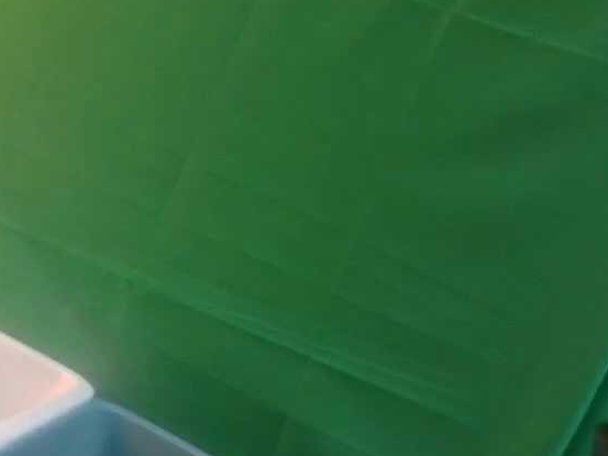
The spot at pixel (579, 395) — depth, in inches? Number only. 25.9
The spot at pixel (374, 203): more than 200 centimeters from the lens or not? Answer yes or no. no
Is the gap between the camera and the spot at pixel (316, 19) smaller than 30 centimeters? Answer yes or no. no
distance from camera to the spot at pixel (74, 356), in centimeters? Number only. 72.3
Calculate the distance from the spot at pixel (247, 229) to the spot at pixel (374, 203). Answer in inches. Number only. 3.6
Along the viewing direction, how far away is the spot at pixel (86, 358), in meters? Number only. 0.721
